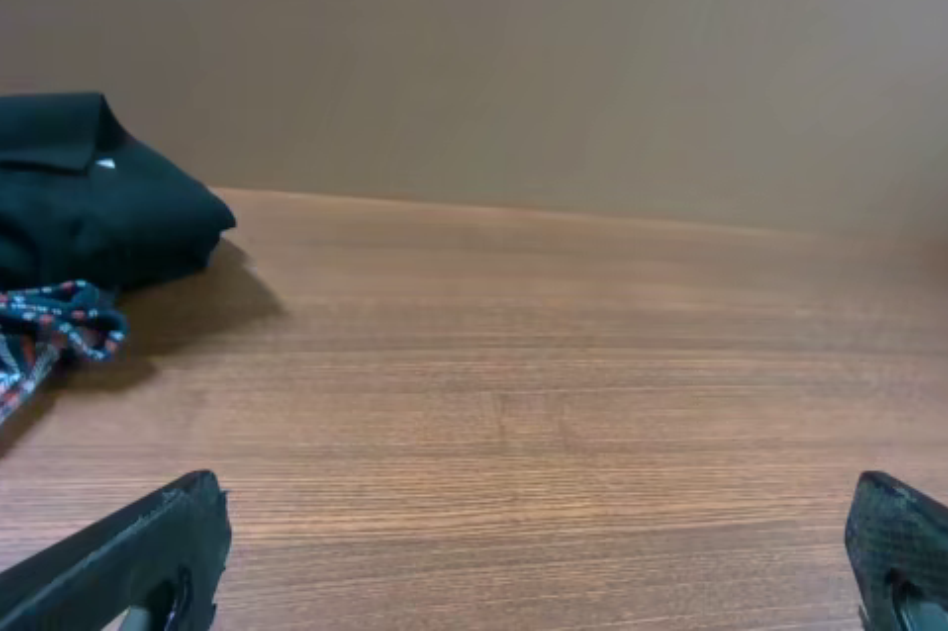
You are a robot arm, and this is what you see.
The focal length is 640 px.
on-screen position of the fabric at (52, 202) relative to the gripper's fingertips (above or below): above
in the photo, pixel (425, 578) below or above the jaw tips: below
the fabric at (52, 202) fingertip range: 36 cm
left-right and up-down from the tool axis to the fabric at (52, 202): left by 26 cm, down by 4 cm
